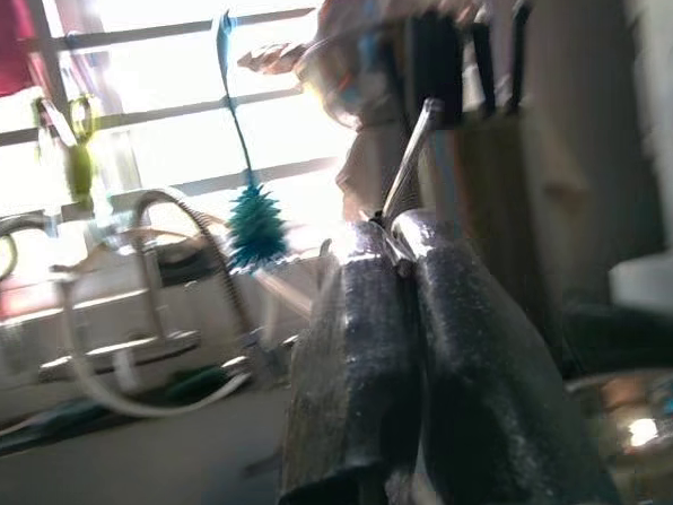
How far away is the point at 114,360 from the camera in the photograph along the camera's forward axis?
1.732 ft

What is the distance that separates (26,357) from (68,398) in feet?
0.253

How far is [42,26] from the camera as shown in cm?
54.0

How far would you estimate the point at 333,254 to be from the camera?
0.256 ft

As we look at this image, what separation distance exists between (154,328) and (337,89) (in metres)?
0.359

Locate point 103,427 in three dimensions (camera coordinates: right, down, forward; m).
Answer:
(-0.269, 0.202, 0.515)

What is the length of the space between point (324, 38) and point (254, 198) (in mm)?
185

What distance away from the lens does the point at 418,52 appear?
0.418 meters

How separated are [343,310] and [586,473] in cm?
4.0

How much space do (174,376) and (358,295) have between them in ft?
1.724

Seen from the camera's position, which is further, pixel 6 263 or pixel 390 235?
pixel 6 263

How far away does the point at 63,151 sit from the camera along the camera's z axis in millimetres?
547

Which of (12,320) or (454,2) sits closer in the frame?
(454,2)

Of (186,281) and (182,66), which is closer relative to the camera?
(186,281)

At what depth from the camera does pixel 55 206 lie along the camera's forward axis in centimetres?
57.6

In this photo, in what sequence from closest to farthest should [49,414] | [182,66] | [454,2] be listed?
[454,2]
[49,414]
[182,66]

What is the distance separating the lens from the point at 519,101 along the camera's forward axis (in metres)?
0.406

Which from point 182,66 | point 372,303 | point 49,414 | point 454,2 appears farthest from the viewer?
point 182,66

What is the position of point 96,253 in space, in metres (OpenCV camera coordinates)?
(-0.297, 0.001, 0.552)

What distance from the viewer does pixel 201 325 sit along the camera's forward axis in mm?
549

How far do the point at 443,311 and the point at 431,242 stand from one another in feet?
0.055

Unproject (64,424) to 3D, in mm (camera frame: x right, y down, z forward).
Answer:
(-314, 198, 516)

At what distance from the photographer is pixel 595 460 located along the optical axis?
2.44 inches
